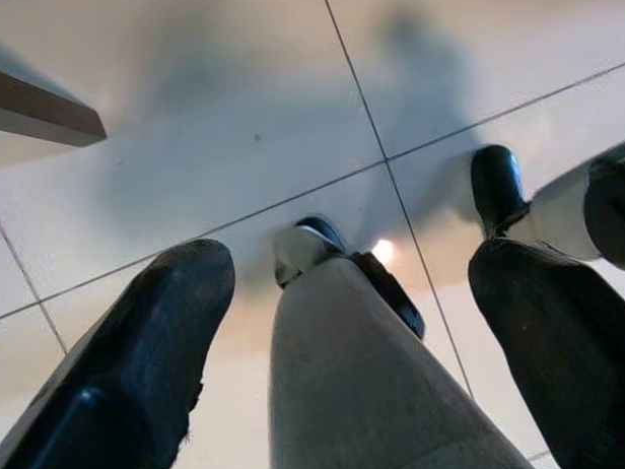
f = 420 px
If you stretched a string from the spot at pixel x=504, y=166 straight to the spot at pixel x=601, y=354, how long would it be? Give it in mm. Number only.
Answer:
598
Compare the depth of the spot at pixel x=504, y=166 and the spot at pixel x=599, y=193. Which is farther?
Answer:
spot at pixel x=504, y=166
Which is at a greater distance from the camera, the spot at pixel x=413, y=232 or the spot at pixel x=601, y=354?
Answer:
spot at pixel x=413, y=232
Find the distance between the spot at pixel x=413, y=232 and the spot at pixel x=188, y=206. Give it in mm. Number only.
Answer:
341
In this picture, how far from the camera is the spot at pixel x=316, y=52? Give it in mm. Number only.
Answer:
589
